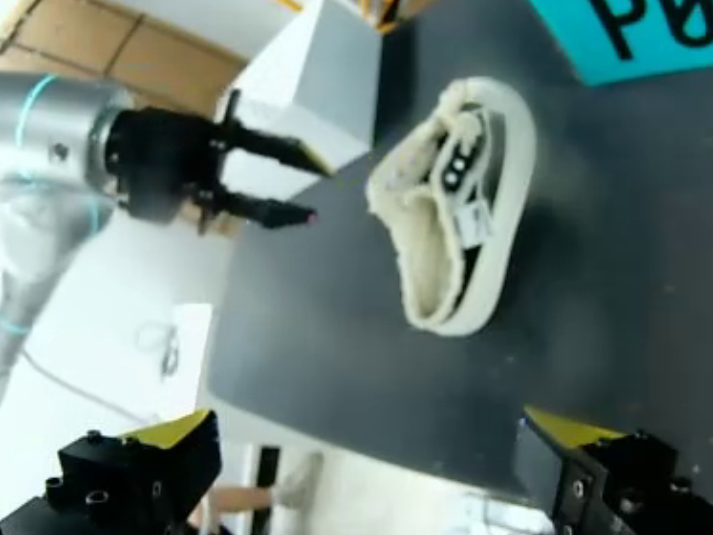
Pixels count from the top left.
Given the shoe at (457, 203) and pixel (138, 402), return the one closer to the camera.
The shoe at (457, 203)
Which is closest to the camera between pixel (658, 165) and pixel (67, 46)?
Pixel (658, 165)
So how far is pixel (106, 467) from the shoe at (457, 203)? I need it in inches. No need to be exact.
12 inches
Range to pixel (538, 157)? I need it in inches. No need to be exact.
14 inches
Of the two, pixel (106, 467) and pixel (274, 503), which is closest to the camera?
Pixel (106, 467)
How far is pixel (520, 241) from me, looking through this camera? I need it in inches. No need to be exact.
13 inches
